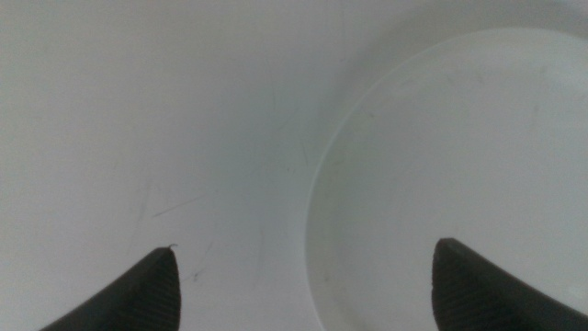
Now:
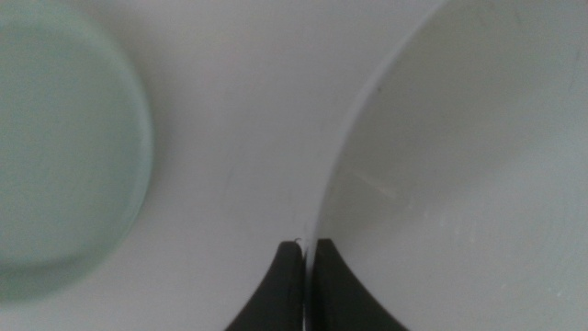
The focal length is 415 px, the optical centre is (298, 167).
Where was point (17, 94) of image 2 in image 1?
out of view
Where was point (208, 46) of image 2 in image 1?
out of view
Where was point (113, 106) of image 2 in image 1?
out of view
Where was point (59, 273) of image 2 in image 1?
out of view
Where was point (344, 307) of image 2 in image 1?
on the gripper
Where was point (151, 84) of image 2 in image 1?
out of view
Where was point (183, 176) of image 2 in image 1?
out of view
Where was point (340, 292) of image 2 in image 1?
on the gripper
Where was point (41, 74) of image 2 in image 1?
out of view
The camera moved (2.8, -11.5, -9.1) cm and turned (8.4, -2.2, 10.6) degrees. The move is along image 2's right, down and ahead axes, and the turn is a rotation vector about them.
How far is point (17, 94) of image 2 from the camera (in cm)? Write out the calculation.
In image 1: out of view, so can't triangulate
Depth by eye ≈ 27.6 cm
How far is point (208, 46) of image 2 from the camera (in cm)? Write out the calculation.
In image 1: out of view, so can't triangulate
Depth by eye ≈ 28.0 cm
